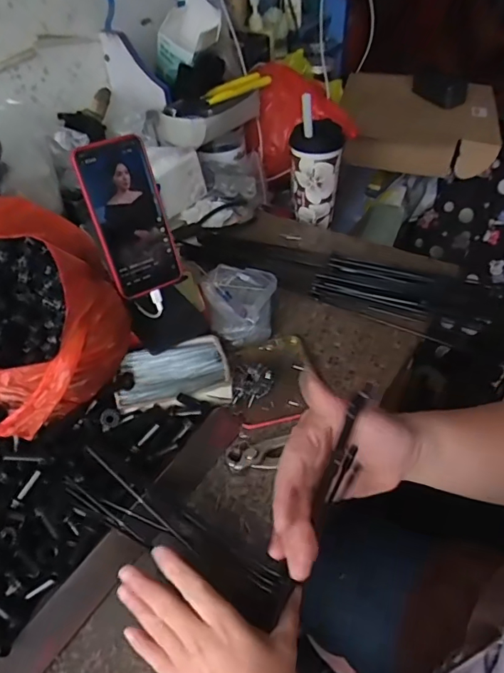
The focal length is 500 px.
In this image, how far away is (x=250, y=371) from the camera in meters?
0.583

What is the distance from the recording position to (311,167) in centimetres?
79.8

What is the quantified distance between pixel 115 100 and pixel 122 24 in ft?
0.539

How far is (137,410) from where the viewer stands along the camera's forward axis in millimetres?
526

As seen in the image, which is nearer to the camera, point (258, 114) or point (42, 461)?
point (42, 461)

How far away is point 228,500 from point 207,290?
0.283 m

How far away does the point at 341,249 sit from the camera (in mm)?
759

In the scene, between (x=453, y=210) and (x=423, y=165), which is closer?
(x=423, y=165)

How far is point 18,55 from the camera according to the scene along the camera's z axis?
73.7 centimetres

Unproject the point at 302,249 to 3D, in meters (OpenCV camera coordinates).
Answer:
(0.079, -0.135, 0.773)

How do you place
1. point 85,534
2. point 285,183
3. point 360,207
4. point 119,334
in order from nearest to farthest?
point 85,534
point 119,334
point 285,183
point 360,207

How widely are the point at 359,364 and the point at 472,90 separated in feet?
2.859

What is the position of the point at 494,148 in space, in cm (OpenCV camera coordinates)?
(48.9, -37.8, 99.9)

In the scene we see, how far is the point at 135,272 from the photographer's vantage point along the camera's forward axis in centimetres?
55.2

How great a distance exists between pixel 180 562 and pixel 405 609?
1.087ft

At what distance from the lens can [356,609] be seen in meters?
0.592

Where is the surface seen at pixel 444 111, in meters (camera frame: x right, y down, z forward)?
(0.427, -0.498, 1.099)

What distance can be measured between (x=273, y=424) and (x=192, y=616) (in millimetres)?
220

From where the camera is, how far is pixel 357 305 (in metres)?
0.670

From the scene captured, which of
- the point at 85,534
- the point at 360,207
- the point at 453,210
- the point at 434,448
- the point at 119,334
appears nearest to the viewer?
the point at 434,448

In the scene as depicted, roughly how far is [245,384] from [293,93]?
60.7 cm

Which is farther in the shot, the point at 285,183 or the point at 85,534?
the point at 285,183

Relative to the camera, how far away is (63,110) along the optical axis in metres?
0.834
